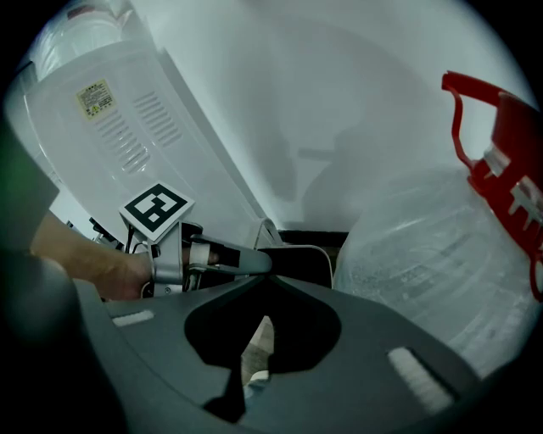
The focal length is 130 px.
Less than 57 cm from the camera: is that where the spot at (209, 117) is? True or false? True.
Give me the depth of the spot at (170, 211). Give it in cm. 11.1
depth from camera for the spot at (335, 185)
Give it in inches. 10.9
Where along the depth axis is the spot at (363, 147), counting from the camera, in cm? 19.0
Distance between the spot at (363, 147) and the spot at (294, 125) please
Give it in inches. 5.3
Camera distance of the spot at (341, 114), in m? 0.163
